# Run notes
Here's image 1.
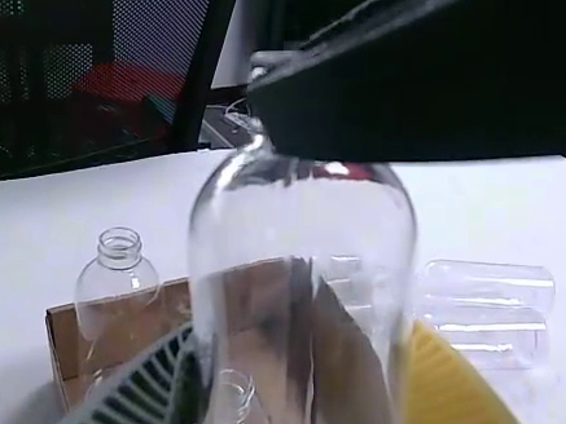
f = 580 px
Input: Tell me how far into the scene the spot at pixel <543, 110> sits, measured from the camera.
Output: Its depth is about 58 mm.
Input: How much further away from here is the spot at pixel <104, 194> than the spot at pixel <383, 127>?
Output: The gap is 456 mm.
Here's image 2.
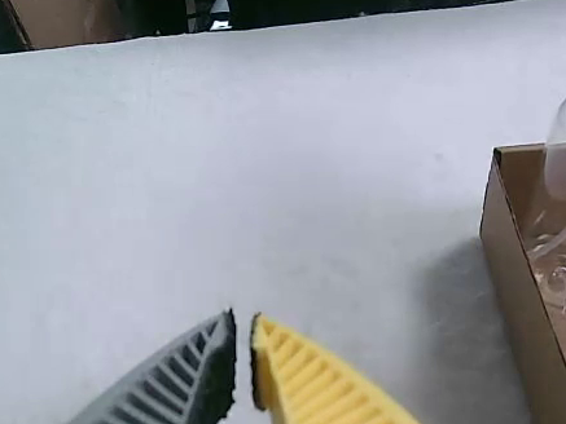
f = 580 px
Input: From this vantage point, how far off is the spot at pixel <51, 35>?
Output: Around 1021 mm.
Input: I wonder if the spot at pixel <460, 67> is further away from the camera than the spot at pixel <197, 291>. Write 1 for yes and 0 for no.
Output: 1
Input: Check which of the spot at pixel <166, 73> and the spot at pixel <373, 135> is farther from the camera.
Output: The spot at pixel <166, 73>, by depth.
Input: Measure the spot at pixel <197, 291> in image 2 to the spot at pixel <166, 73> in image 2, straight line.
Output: Best guess: 207 mm.
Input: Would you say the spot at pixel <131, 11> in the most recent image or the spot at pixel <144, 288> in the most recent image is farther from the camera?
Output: The spot at pixel <131, 11> in the most recent image is farther.
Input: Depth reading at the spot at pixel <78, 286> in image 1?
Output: Roughly 280 mm.
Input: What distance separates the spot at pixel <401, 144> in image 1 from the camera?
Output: Estimated at 69 mm.
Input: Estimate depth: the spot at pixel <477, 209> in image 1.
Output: 586 mm.
